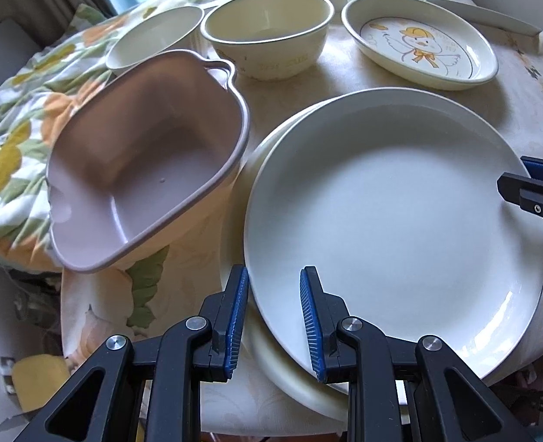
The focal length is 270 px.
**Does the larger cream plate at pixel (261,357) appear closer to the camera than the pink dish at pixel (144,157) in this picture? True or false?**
True.

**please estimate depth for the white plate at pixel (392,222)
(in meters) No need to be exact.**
0.14 meters.

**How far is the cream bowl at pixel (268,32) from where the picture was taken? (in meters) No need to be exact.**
0.22 meters.

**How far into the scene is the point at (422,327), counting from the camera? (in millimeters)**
118 millimeters.

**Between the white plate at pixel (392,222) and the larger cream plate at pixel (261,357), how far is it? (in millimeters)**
100 millimeters.

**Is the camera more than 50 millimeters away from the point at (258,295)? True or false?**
True.

